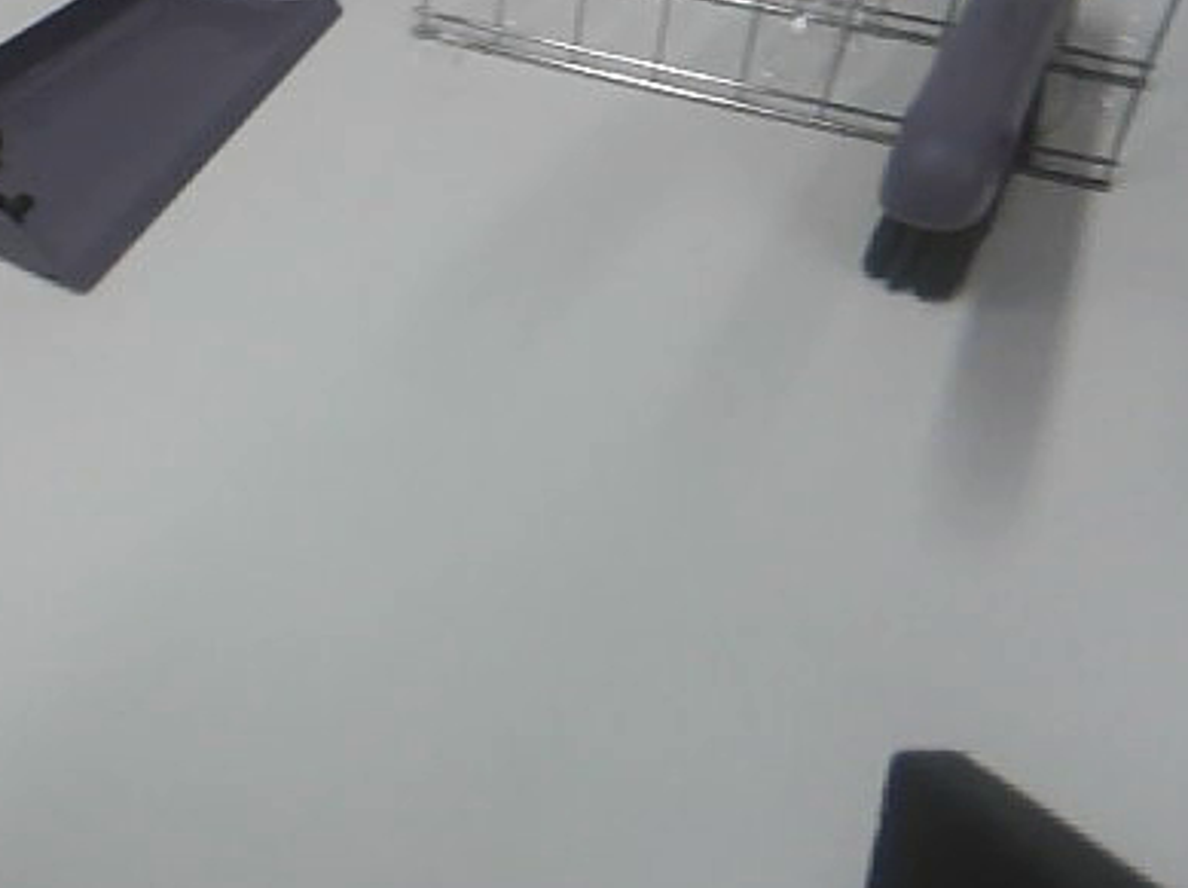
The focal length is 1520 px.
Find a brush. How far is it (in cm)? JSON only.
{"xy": [987, 44], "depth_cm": 46.6}
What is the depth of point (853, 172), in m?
0.620
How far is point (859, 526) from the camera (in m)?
0.486
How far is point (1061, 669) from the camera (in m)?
0.446
